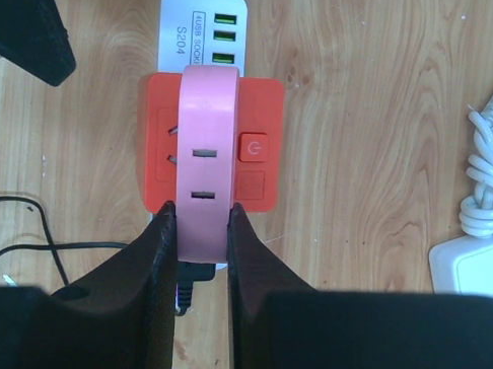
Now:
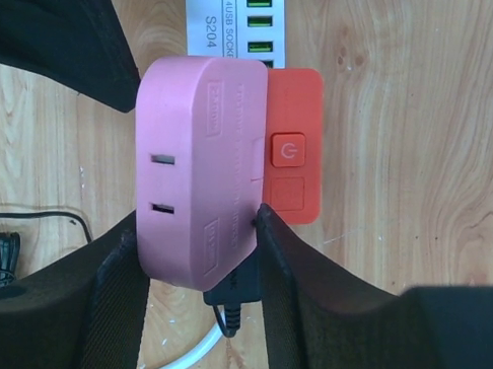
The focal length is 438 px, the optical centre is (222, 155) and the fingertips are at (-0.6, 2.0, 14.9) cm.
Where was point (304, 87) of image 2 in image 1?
[270, 95]
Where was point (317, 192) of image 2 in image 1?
[275, 184]
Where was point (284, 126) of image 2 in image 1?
[251, 126]
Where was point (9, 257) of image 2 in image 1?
out of view
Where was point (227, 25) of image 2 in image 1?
[196, 36]
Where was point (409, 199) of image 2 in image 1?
[342, 206]
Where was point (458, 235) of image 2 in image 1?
[381, 241]
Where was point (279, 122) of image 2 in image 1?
[247, 123]
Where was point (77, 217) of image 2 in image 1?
[35, 203]
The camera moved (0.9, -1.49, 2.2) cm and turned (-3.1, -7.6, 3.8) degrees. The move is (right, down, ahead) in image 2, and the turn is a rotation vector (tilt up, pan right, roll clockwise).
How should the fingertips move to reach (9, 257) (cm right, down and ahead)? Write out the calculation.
Same point in image 1: out of view, so can't triangulate
Estimated depth ~ 24.1 cm
Right of the camera = (x - centre x) * depth / focal length = (9 - 222) * 24.1 / 438 = -11.7 cm
Down from the camera = (y - centre y) * depth / focal length = (257 - 155) * 24.1 / 438 = 5.6 cm
From the fingertips = (right, down, depth) - fingertips = (-11.7, 5.6, 24.1) - (-0.6, 2.0, 14.9) = (-11.1, 3.6, 9.2) cm
Between the fingers? no
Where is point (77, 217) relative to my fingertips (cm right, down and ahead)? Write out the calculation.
Same point in image 1: (35, 203)
Lens distortion: small
Without the rotation = (35, 203) rotated by (3.1, 7.6, -3.8) degrees = (104, 187)
Parallax in y = 187 - 217 = -30 px
Pixels from centre = 187 - 155 = 32 px
Depth = (focal length * move down - pixels from centre * move ahead) / parallax = (438 * (-1.49) - 32 * 2.2) / (-30) = (-652.62 - 70.4) / (-30) = -723.02 / (-30) = 24.1 cm
Right of the camera = (x - centre x) * depth / focal length = (77 - 222) * 24.1 / 438 = -8.0 cm
Down from the camera = (y - centre y) * depth / focal length = (217 - 155) * 24.1 / 438 = 3.4 cm
From the fingertips = (right, down, depth) - fingertips = (-8.0, 3.4, 24.1) - (-0.6, 2.0, 14.9) = (-7.4, 1.4, 9.2) cm
Between the fingers? no
